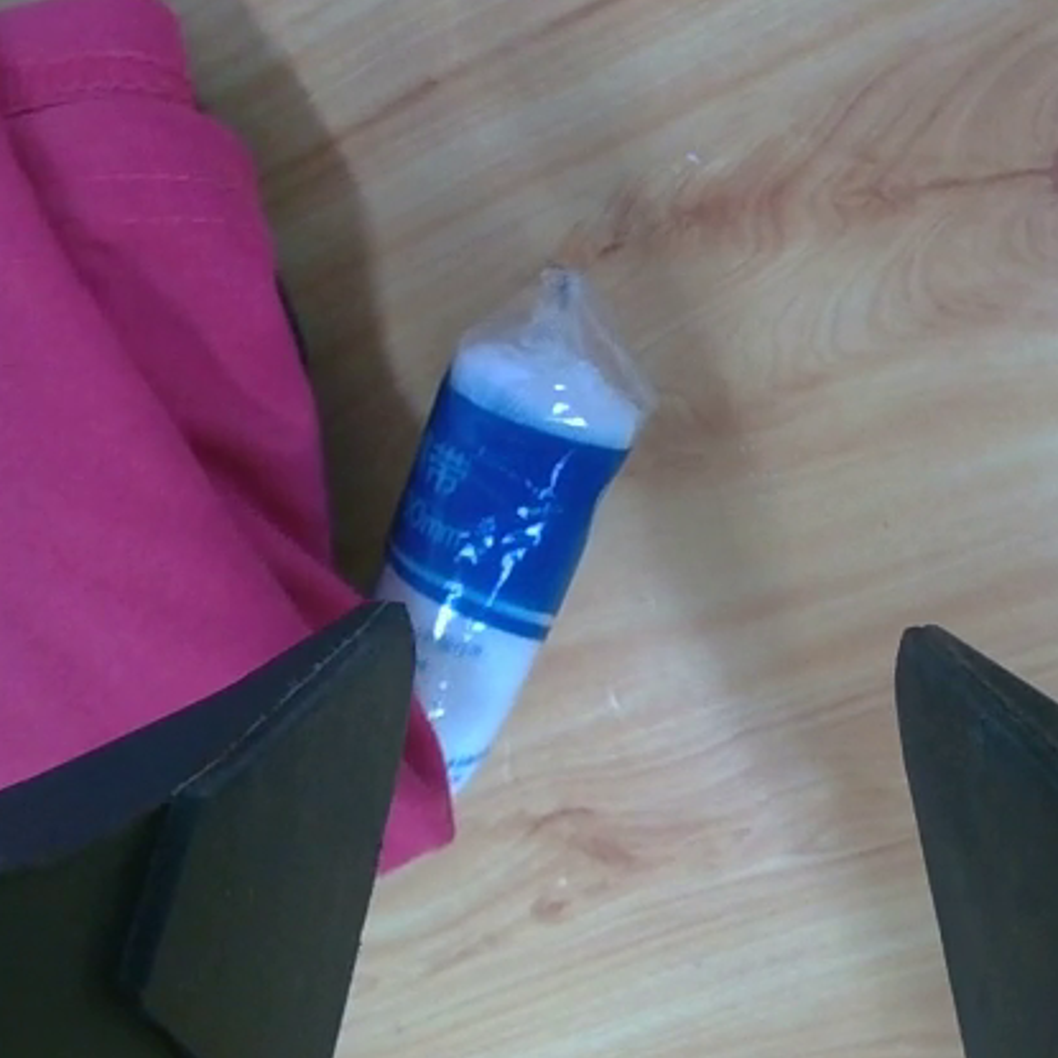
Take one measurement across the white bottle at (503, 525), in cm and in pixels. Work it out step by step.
Actual size: about 3.1 cm
Edge pixels: (408, 482), (578, 560)
Size in pixels = sqrt((578 - 408)^2 + (560 - 482)^2) = 187 px
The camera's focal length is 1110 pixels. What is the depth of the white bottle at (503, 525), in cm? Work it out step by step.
Distance = focal length * actual size / size in pixels = 1110 * 3.1 / 187 = 18.4 cm
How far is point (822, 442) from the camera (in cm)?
20.2
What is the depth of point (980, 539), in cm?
20.2
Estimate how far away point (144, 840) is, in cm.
7.2
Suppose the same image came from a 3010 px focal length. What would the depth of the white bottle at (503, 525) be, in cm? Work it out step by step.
Distance = focal length * actual size / size in pixels = 3010 * 3.1 / 187 = 49.9 cm
